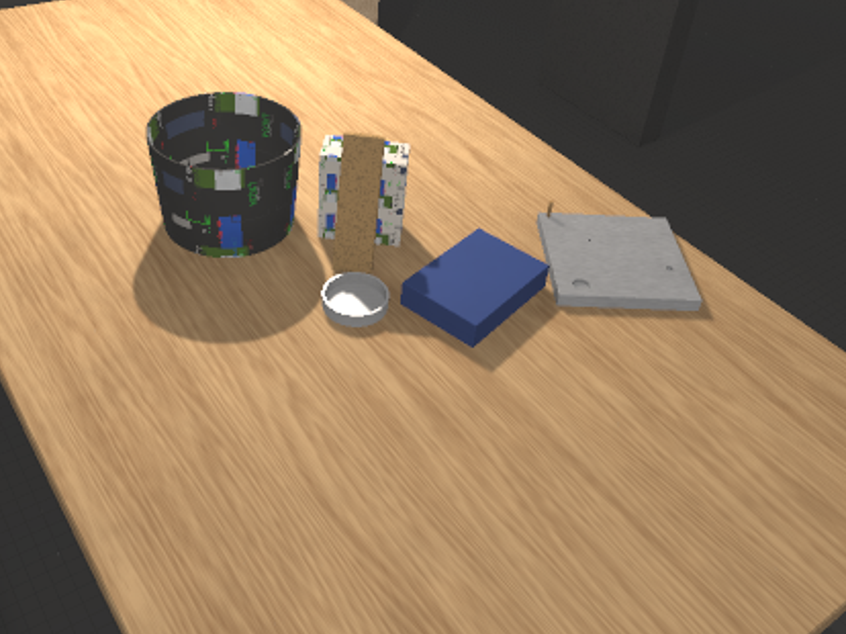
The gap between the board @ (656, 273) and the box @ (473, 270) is 0.009 m.
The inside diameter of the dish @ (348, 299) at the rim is 0.069 m.
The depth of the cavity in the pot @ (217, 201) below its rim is 0.125 m.
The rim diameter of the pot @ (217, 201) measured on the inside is 0.174 m.
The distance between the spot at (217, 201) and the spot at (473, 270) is 0.301 m.
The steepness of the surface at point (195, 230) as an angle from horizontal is 85 degrees.
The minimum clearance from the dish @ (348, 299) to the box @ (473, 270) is 0.014 m.
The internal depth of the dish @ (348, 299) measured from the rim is 0.014 m.
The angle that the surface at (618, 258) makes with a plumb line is 90 degrees.
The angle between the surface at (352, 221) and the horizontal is 67 degrees.
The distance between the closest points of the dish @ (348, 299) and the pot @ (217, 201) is 0.103 m.
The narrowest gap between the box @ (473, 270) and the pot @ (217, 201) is 0.177 m.
